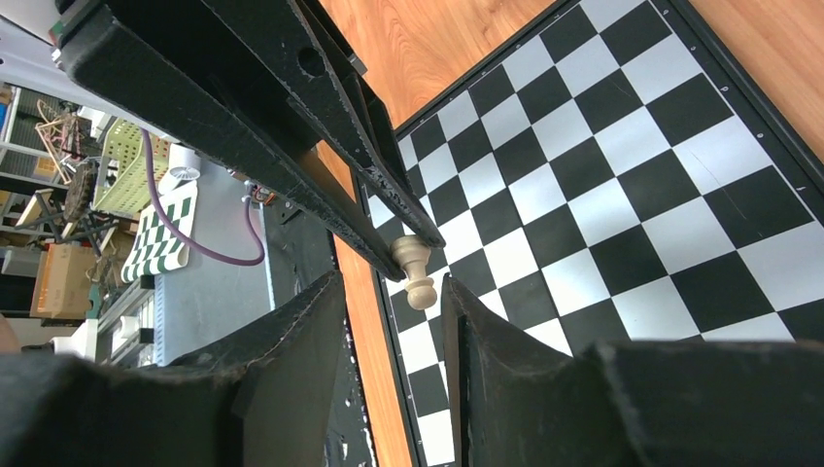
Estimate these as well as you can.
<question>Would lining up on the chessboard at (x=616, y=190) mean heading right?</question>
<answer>Yep.</answer>
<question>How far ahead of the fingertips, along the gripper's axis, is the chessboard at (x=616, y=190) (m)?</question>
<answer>0.115 m in the pointing direction.</answer>
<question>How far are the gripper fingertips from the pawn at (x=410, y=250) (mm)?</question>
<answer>About 14 mm straight-line.</answer>
